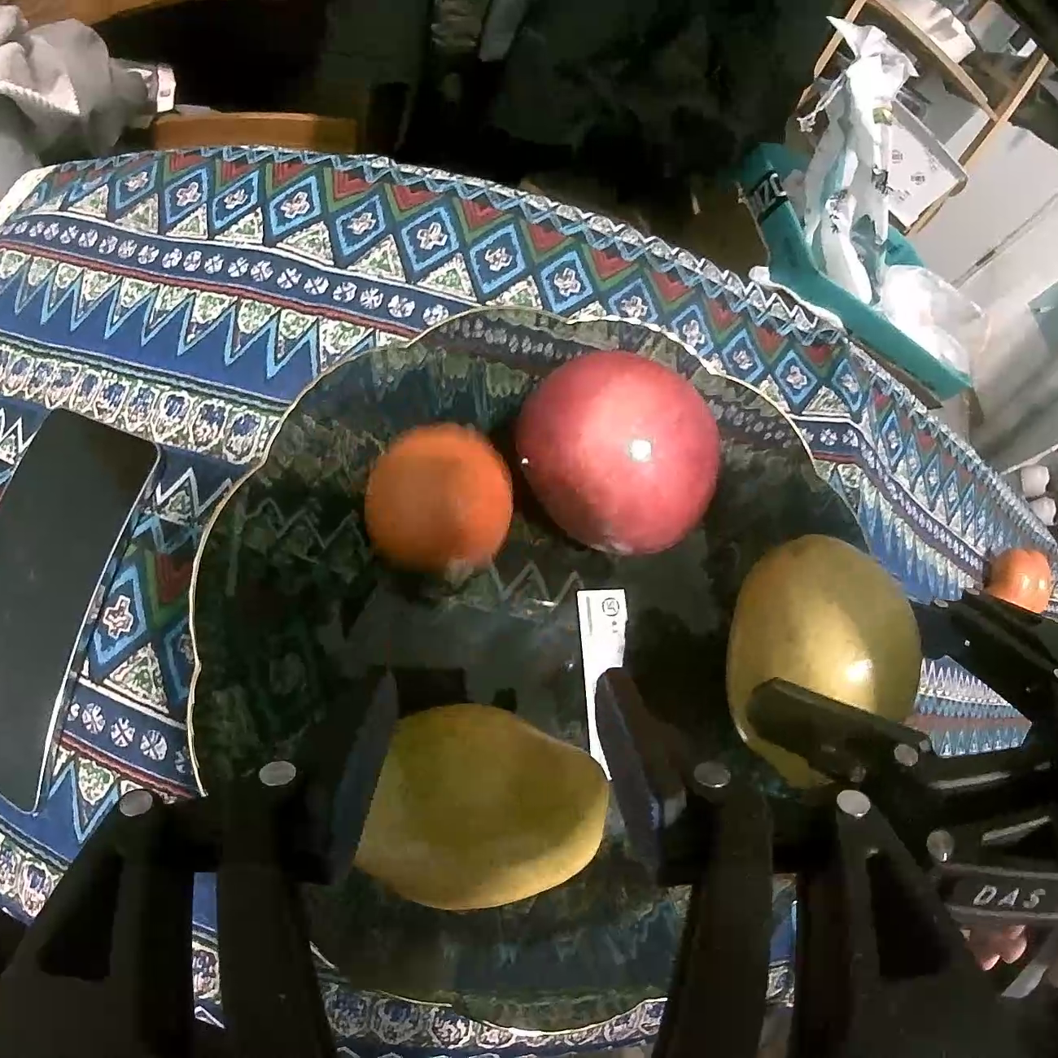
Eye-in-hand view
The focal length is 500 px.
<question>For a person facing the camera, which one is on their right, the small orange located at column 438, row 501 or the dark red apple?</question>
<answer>the small orange</answer>
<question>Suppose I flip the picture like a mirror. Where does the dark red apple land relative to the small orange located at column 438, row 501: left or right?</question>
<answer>left</answer>
